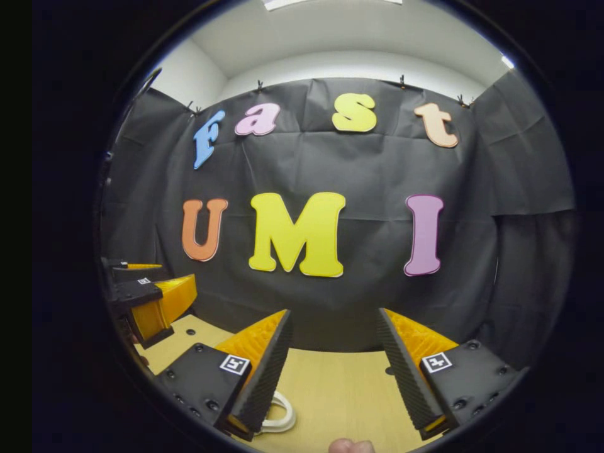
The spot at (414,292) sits 63.1 centimetres from the camera.
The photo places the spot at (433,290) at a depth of 61.8 centimetres.
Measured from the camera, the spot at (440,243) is 62.9 centimetres away.
